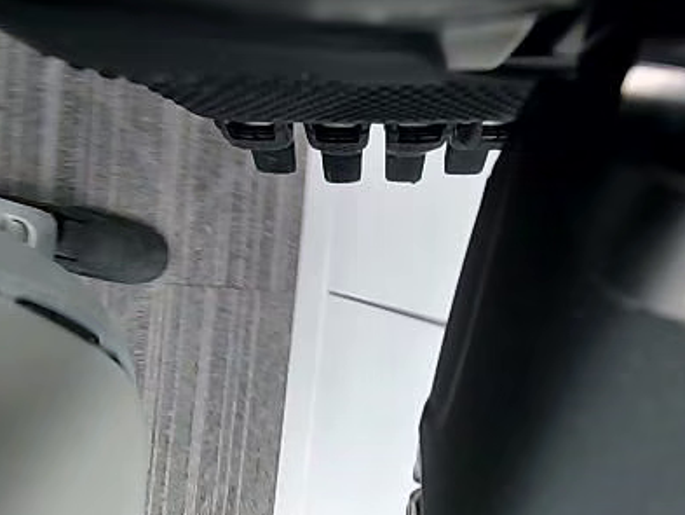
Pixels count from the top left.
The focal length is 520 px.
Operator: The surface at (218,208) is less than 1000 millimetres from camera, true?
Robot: Yes
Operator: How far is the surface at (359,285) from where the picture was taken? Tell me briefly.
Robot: It's roughly 495 millimetres from the lens.
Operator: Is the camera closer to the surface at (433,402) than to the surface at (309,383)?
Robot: Yes
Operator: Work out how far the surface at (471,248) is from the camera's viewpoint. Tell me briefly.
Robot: Close to 62 millimetres.
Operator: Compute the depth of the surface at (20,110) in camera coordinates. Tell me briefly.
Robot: That's 530 millimetres.
